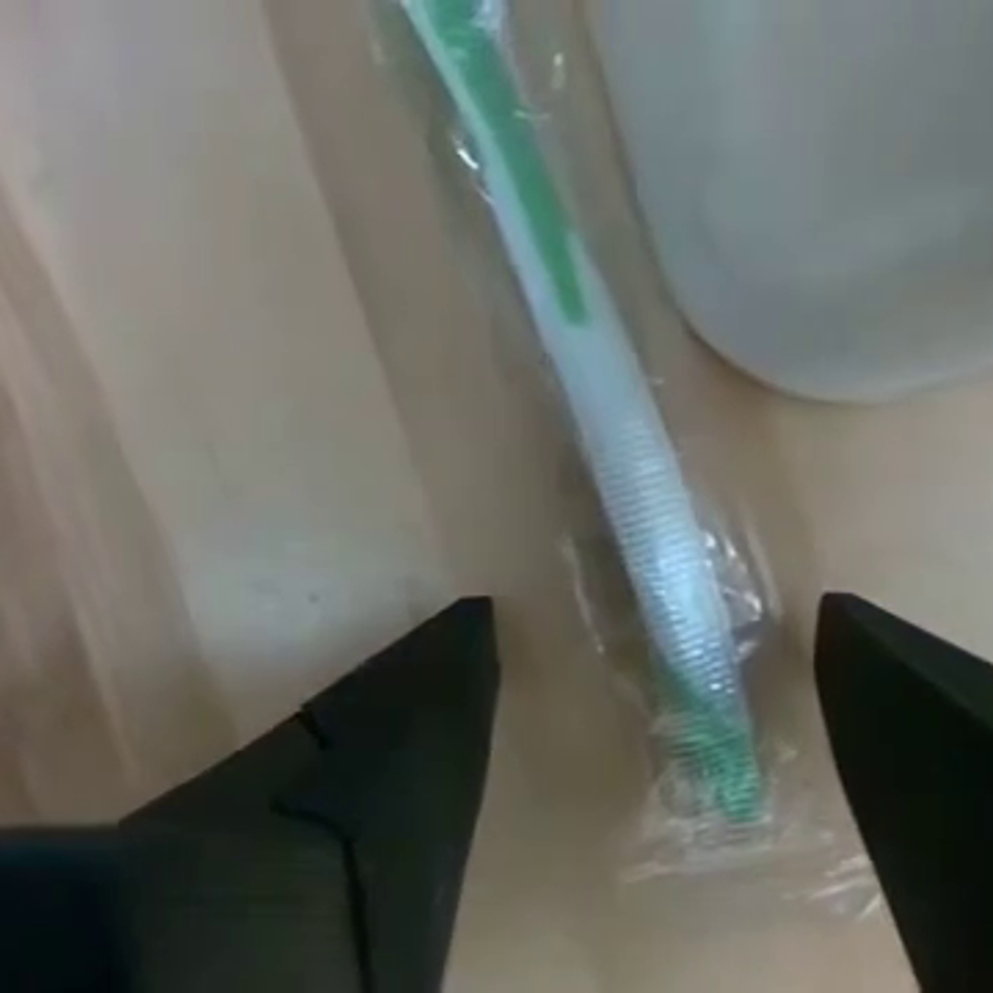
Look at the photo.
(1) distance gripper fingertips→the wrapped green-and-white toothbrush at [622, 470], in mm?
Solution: around 23 mm
